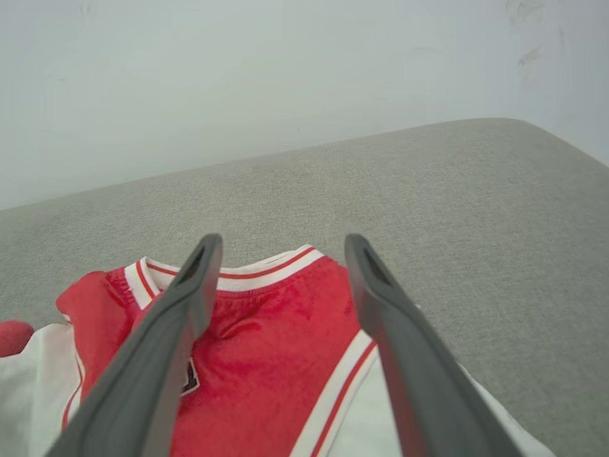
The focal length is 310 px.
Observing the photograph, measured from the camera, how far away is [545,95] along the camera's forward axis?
0.615 m

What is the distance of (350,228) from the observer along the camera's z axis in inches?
11.72

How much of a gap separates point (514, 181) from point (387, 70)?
1.126 ft

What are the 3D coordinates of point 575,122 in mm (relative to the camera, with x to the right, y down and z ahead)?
(556, -217, 653)

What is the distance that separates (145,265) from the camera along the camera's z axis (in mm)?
240

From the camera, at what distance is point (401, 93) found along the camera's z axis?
0.591 metres

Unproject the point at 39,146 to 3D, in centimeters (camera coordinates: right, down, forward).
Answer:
(-56.1, -17.4, 59.4)

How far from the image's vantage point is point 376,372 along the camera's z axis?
19.8cm

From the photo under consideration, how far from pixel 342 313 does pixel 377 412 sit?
0.062m

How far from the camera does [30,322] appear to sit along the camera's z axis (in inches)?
10.47

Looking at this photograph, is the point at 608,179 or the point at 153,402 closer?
the point at 153,402

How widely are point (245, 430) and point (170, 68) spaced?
0.577 metres

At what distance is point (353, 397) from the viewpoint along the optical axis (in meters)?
0.189

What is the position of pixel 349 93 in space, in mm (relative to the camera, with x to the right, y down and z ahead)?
(84, -254, 584)

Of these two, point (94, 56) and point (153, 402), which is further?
point (94, 56)

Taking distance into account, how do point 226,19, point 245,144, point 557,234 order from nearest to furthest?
point 557,234
point 226,19
point 245,144

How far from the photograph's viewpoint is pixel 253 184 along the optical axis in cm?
39.5

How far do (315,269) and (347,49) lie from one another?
1.515 ft

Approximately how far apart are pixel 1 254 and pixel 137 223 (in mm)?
196

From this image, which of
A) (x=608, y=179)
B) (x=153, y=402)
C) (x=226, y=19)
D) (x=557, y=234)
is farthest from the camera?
(x=226, y=19)

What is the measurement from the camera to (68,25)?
0.475 meters

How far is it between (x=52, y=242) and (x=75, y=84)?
35.0 cm

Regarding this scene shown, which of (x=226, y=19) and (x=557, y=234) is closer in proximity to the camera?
(x=557, y=234)
